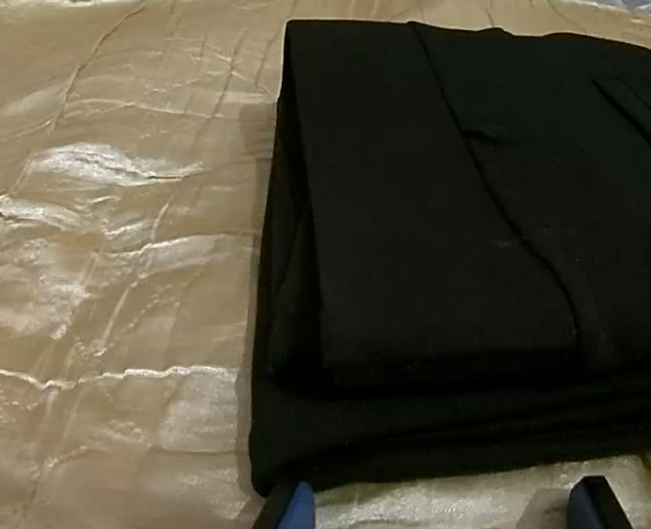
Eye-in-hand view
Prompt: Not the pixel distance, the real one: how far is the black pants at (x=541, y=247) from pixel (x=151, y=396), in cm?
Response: Roughly 10.3 centimeters

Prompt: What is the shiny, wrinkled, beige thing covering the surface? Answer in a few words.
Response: A plastic-like sheet or cover

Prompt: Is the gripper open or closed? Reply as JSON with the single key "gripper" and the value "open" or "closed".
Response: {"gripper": "open"}

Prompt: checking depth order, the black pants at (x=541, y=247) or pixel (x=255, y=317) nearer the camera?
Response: The black pants at (x=541, y=247)

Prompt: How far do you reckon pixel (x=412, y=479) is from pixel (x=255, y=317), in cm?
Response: Roughly 6.4 centimeters

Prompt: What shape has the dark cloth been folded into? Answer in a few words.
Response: Roughly a rectangle

